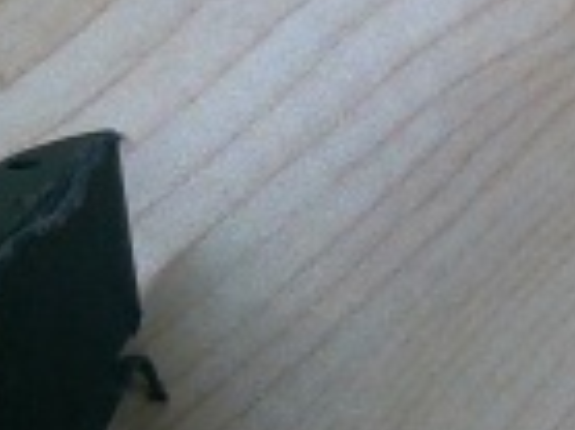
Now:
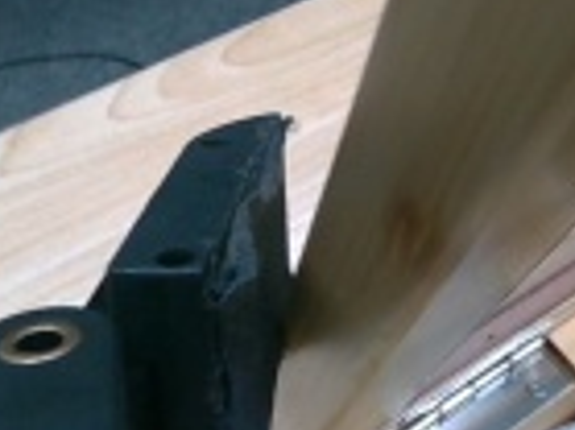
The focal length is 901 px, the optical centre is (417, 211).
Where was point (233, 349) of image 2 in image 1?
on the gripper
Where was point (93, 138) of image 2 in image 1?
out of view
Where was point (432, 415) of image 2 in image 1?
out of view
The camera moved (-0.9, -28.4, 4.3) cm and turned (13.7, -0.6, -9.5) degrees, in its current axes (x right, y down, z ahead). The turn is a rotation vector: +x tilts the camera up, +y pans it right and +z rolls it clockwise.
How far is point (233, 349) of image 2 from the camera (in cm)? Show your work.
Match in image 1: it moves with the camera, so can't triangulate
Depth ≈ 8.3 cm
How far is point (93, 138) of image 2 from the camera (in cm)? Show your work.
Match in image 1: out of view, so can't triangulate
Depth ≈ 31.0 cm
